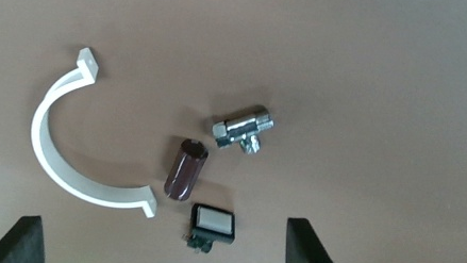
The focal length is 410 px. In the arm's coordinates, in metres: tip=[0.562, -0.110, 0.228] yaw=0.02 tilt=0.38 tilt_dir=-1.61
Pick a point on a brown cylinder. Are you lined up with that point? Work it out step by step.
Brown cylinder: at (185, 167)
Spot straight below the gripper: (183, 37)
Gap right in the image ~ -0.001 m
Gap up in the image ~ -0.132 m
Image right, in the arm's axes = (cos(yaw), sin(yaw)) = (cos(0.02), sin(0.02)) = (1.000, 0.020)
Image up, in the arm's axes = (-sin(yaw), cos(yaw)) = (-0.020, 1.000)
Move = gap right * image right + gap up * image up = -0.001 * (1.000, 0.020) + (-0.132) * (-0.020, 1.000) = (0.002, -0.132) m
Target = tip + move = (0.562, -0.110) + (0.002, -0.132) = (0.564, -0.242) m
Length of the move = sqrt(0.002**2 + (-0.132)**2) = 0.132 m
Lined up (within 0.02 m)? 0.132 >= 0.02, so no
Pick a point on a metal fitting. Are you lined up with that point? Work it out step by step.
Metal fitting: at (243, 129)
Spot straight below the gripper: (183, 37)
Gap right in the image ~ 0.055 m
Gap up in the image ~ -0.088 m
Image right, in the arm's axes = (cos(yaw), sin(yaw)) = (cos(0.02), sin(0.02)) = (1.000, 0.020)
Image up, in the arm's axes = (-sin(yaw), cos(yaw)) = (-0.020, 1.000)
Move = gap right * image right + gap up * image up = 0.055 * (1.000, 0.020) + (-0.088) * (-0.020, 1.000) = (0.057, -0.087) m
Target = tip + move = (0.562, -0.110) + (0.057, -0.087) = (0.619, -0.197) m
Length of the move = sqrt(0.057**2 + (-0.087)**2) = 0.104 m
Lined up (within 0.02 m)? 0.104 >= 0.02, so no
